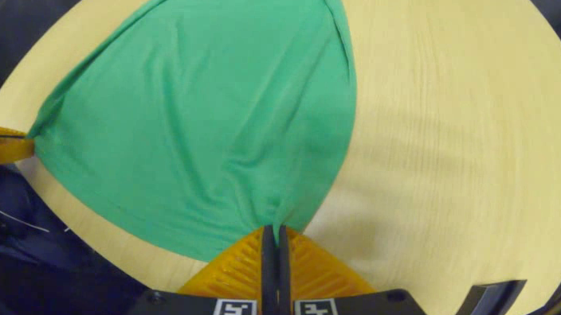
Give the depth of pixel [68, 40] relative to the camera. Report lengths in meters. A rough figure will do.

It's about 0.32m away.

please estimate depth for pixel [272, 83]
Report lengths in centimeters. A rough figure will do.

About 21cm from the camera.

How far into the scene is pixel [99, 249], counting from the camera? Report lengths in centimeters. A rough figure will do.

Around 16cm.

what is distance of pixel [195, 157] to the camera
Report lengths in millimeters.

191mm.

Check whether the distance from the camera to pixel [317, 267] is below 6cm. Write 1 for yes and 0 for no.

0

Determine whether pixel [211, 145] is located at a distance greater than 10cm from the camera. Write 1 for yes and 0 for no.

1

